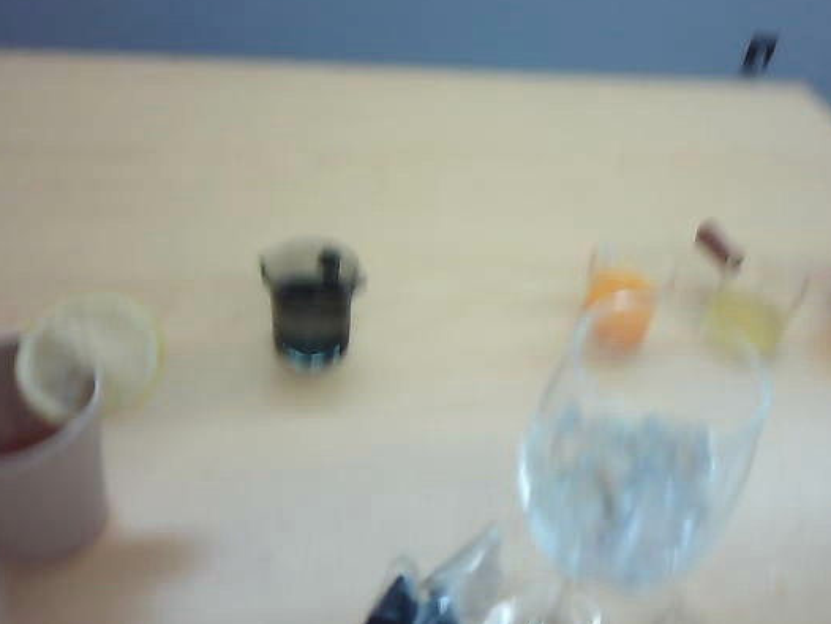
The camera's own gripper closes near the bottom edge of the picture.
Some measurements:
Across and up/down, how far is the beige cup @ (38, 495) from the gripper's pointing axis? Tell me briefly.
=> Move 0.183 m left and 0.135 m down.
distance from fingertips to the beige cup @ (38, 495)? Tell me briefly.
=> 0.282 m, roughly.
